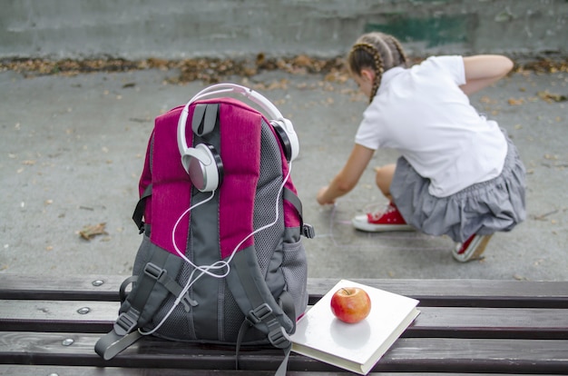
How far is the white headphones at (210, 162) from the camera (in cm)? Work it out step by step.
Endpoints: (180, 162), (290, 121)
Physical span ≈ 30.4 cm
Span in the image = √((290 - 180)² + (162 - 121)²) = 117 px
Focal length ≈ 630 px
Depth = focal length × physical span / span in the image = 630 × 30.4 / 117 = 163.7 cm
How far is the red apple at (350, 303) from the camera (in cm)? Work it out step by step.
Endpoints: (330, 305), (371, 305)
Physical span ≈ 11.5 cm
Span in the image = 371 - 330 = 41 px
Depth = focal length × physical span / span in the image = 630 × 11.5 / 41 = 176.7 cm
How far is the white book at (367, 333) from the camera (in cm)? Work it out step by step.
Endpoints: (291, 349), (418, 301)
Physical span ≈ 37.6 cm
Span in the image = √((418 - 291)² + (349 - 301)²) = 136 px
Depth = focal length × physical span / span in the image = 630 × 37.6 / 136 = 174.2 cm
